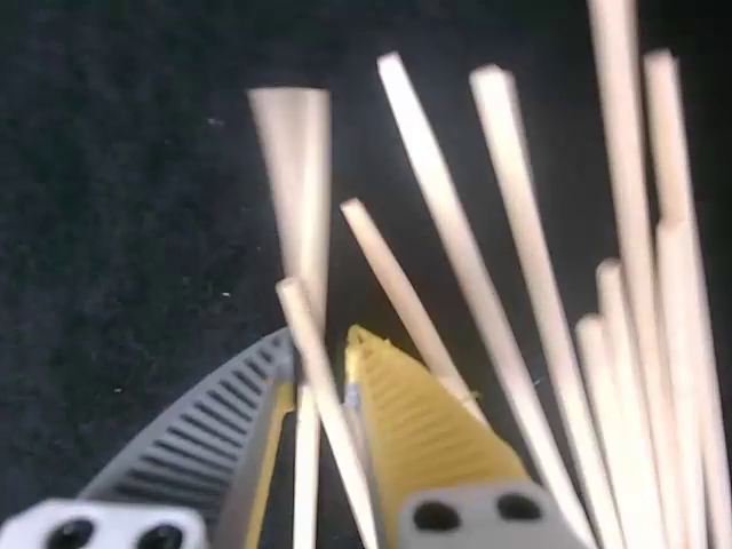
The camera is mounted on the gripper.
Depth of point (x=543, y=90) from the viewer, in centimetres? Point (x=543, y=90) sits about 9.5 centimetres away.
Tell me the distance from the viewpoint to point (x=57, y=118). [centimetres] Around 9.5 centimetres.
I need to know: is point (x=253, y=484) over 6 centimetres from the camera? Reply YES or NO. YES
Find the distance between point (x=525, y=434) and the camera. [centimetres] Close to 13.0 centimetres.
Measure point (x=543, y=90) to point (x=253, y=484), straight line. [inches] ~3.4 inches
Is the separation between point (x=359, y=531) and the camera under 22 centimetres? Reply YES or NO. YES
